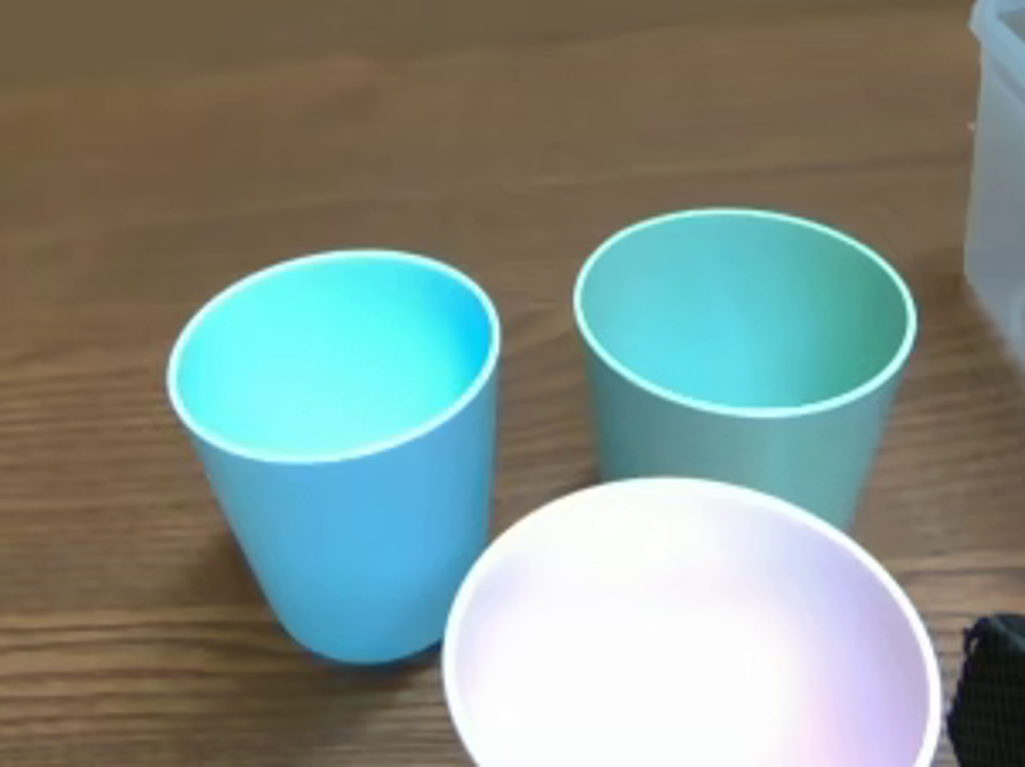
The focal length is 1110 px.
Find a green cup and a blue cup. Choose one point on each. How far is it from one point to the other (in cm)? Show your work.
Green cup: pixel (748, 320), depth ≈ 29.4 cm
Blue cup: pixel (334, 358), depth ≈ 29.0 cm
Offset across the image ≈ 11.0 cm
Depth offset = 29.4 − 29.0 = 0.4 cm
Straight-line distance = √(offset across the image² + depth offset²) = √(11.0² + 0.4²) = 11.0 cm
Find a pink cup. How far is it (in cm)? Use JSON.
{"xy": [687, 649], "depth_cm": 21.9}
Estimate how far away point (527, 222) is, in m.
0.44
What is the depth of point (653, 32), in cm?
59.1
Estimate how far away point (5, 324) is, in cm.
42.2
